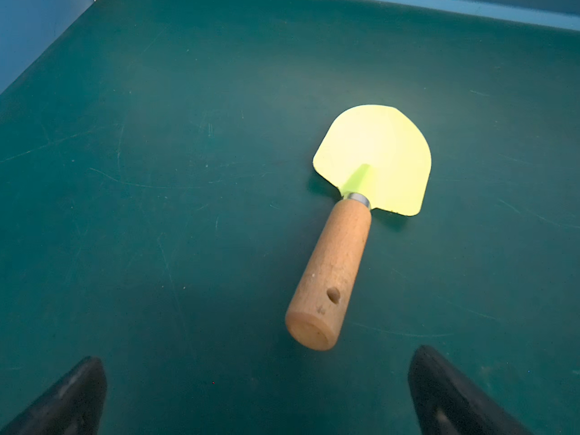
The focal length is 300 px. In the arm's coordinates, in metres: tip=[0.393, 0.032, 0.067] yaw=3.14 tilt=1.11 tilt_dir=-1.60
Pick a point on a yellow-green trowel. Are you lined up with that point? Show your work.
Yellow-green trowel: pixel (340, 250)
Spot straight below the gripper: (242, 395)
Offset right in the picture ≈ 0.048 m
Offset up in the picture ≈ 0.053 m
Picture right, in the arm's axes = (cos(yaw), sin(yaw)) = (cos(3.14), sin(3.14)) = (-1.000, 0.002)
Picture up, in the arm's axes = (-sin(yaw), cos(yaw)) = (-0.002, -1.000)
Move = offset right × picture right + offset up × picture up = 0.048 × (-1.000, 0.002) + 0.053 × (-0.002, -1.000) = (-0.048, -0.053) m
New position = tip + move = (0.393, 0.032) + (-0.048, -0.053) = (0.345, -0.021) m
Distance to move = √((-0.048)² + (-0.053)²) = 0.072 m
Lined up (within 0.02 m)? 0.072 ≥ 0.02, so no
